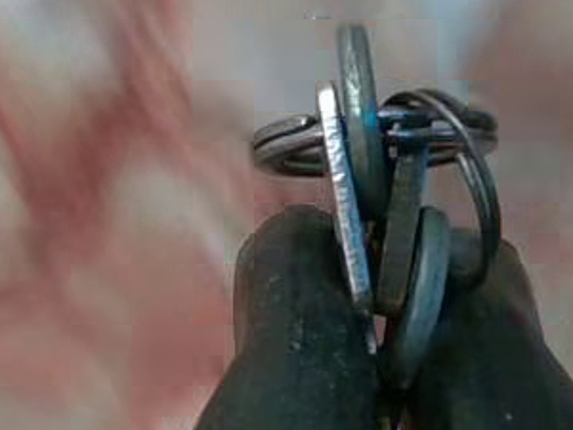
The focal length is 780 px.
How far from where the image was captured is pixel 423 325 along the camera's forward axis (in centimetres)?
7.2

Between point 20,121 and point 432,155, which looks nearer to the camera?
point 432,155

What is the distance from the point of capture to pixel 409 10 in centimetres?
12.8

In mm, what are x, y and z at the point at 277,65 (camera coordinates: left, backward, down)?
(2, -132, -25)

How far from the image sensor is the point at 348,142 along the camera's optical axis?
7.8 cm

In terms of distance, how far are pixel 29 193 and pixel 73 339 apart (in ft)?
0.130

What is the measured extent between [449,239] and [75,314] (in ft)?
0.351

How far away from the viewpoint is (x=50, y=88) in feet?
0.428

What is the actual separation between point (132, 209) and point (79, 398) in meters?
0.058

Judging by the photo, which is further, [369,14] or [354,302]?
[369,14]

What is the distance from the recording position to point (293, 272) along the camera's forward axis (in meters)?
0.078

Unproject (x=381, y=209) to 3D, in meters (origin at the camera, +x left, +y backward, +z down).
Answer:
(-0.010, -0.079, 0.000)

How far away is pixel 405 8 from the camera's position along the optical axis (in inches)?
5.03

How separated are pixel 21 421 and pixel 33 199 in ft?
0.220

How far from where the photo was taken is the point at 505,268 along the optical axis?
85 mm

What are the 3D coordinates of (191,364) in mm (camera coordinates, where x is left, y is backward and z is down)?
(22, -177, 35)

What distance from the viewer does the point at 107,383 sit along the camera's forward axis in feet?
0.583

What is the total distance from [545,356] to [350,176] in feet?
0.085

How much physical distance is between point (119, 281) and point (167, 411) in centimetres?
4.5

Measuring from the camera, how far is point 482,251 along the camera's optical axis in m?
0.079
